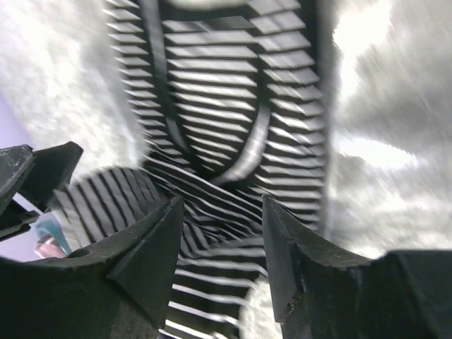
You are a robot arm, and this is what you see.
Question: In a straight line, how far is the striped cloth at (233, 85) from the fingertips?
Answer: approximately 9.3 cm

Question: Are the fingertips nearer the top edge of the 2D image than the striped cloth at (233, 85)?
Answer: no

